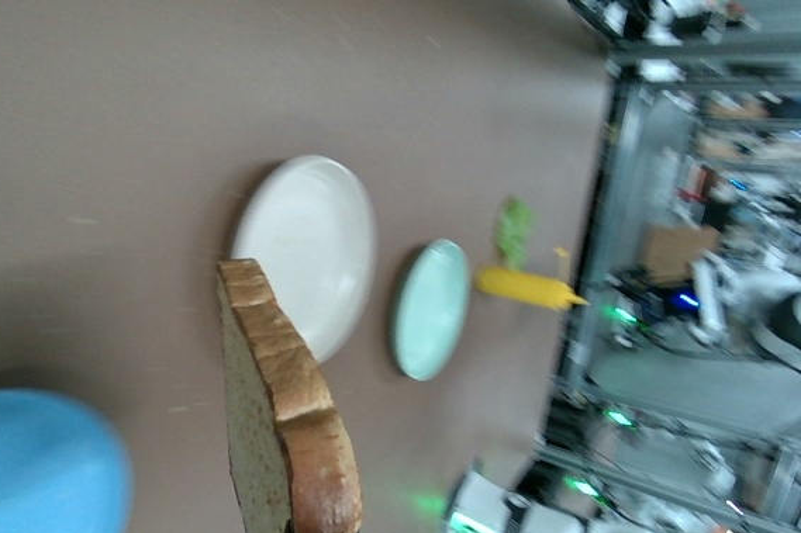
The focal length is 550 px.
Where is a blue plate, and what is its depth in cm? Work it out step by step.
Position in the image: (430, 315)
Edges: (414, 377), (449, 241)
Apparent span = sqrt((449 - 414)^2 + (377 - 241)^2) = 140 px
True span: about 20.4 cm
Depth = focal length * true span / apparent span = 550 * 20.4 / 140 = 80.1 cm
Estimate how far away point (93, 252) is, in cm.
35.8
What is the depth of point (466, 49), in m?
0.727
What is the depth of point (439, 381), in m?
0.942
